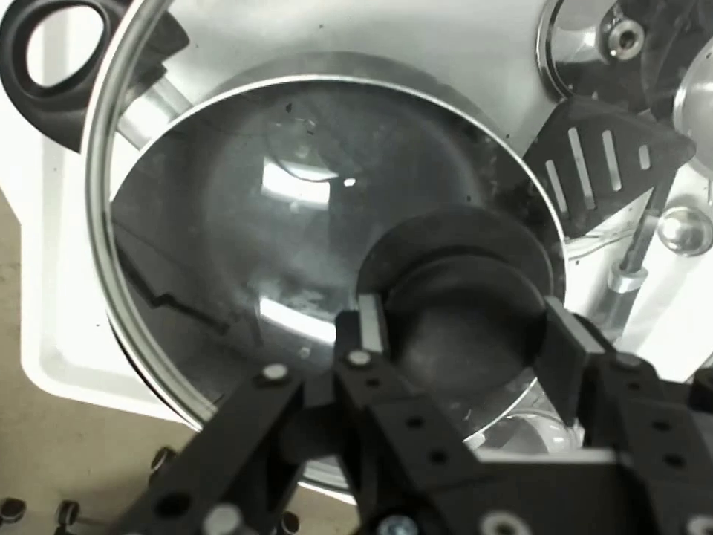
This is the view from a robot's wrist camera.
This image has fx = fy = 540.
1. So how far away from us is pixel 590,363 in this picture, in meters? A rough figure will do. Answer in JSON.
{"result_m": 0.13}
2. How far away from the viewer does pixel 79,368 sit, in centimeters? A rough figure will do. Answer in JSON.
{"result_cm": 46}
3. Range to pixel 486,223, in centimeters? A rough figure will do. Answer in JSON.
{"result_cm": 17}
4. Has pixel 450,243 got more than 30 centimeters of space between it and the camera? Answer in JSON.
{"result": false}
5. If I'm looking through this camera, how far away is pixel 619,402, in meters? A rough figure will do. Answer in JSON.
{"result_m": 0.10}
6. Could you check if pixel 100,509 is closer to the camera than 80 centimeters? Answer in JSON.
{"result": false}
